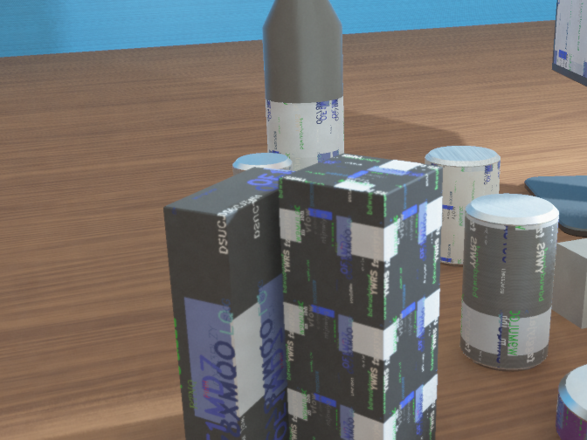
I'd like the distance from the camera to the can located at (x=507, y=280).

53.5 cm

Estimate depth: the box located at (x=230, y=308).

40.6 cm

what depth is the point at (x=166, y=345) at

62.2 cm

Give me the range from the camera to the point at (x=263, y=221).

42.2 cm

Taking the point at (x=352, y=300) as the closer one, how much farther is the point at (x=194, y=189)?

66.1 cm

